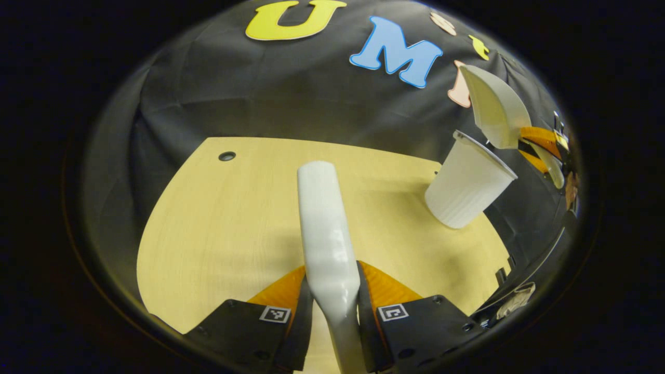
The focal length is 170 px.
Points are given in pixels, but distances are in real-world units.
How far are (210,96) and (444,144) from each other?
1210 millimetres

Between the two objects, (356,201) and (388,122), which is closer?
(356,201)

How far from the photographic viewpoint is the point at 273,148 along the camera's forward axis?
548 mm

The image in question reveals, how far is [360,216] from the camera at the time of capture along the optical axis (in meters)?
0.384

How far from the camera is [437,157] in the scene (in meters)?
0.836

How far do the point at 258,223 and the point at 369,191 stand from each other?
1.027ft

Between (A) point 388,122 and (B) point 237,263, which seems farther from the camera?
(A) point 388,122

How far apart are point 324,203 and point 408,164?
2.220 ft

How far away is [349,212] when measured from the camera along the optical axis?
0.387 metres

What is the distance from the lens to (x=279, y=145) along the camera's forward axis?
0.579m

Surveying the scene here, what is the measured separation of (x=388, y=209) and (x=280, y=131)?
521 mm

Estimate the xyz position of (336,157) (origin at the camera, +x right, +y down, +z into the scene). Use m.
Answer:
(0.014, -0.128, 0.588)

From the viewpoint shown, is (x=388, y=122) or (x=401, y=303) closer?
(x=401, y=303)

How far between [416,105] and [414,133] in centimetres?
16.7

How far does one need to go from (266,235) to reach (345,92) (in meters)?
0.614

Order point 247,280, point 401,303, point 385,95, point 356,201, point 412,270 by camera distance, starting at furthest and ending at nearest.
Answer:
point 385,95 → point 356,201 → point 412,270 → point 247,280 → point 401,303

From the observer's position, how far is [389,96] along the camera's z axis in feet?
1.877

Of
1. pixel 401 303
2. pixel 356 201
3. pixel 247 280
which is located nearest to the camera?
pixel 401 303

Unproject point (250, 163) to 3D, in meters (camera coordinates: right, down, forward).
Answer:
(-0.249, -0.086, 0.453)

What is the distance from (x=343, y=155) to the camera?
612 mm

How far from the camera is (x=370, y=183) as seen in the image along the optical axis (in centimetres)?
50.2

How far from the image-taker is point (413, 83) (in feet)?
1.741

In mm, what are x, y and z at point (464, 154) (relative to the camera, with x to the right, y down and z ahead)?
(357, -105, 332)
